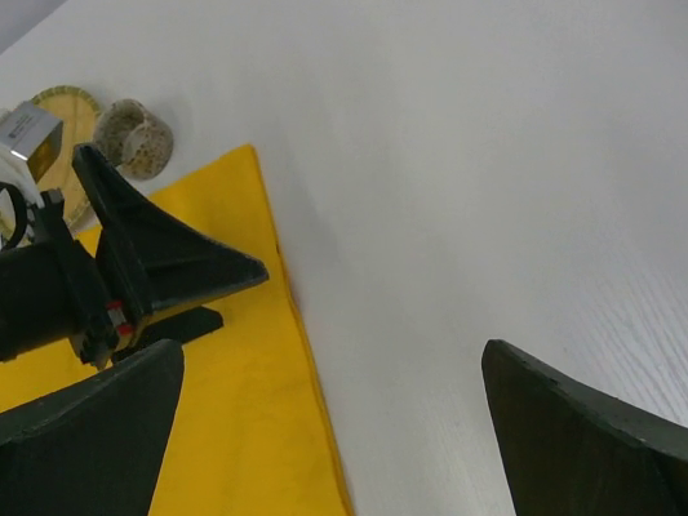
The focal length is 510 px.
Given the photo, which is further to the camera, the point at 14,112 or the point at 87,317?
the point at 14,112

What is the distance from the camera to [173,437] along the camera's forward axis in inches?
16.65

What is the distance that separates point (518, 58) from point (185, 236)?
10.82 inches

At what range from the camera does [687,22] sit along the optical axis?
341mm

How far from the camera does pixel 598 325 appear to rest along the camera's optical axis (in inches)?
12.63

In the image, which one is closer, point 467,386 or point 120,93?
point 467,386

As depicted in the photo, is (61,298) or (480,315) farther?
(480,315)

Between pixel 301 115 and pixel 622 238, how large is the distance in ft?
0.890

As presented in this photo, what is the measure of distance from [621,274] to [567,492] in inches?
10.56

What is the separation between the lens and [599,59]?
357 mm

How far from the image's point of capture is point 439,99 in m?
0.397

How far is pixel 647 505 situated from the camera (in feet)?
0.228

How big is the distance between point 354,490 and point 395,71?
32.7cm

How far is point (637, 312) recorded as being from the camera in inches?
12.38

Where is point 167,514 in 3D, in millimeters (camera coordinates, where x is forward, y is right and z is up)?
(410, -147, -214)

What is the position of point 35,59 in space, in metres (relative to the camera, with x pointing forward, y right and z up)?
(0.613, -0.372, 0.239)

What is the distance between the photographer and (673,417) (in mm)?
295

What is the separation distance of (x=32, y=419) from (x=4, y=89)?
2.277 ft

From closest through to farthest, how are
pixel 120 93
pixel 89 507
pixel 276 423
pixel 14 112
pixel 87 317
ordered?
pixel 89 507
pixel 87 317
pixel 14 112
pixel 276 423
pixel 120 93

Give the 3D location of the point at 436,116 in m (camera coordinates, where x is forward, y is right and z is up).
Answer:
(0.395, 0.072, 0.109)

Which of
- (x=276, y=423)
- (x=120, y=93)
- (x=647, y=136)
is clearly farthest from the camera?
(x=120, y=93)

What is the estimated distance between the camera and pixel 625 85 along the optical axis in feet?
1.137

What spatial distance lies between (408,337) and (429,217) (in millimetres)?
91
